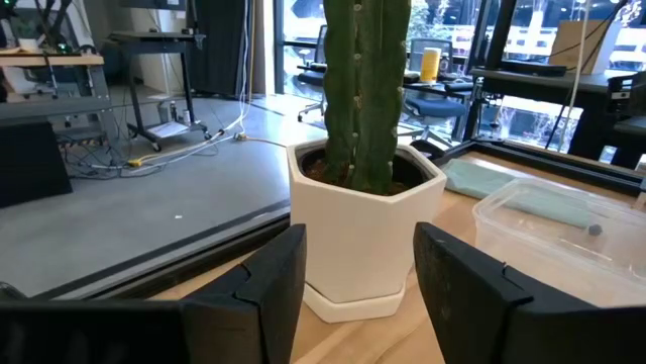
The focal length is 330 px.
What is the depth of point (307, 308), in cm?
32.5
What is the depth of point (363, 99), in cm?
24.7
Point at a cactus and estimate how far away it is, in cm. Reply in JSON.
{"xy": [366, 21], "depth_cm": 22.1}
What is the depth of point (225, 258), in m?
0.38
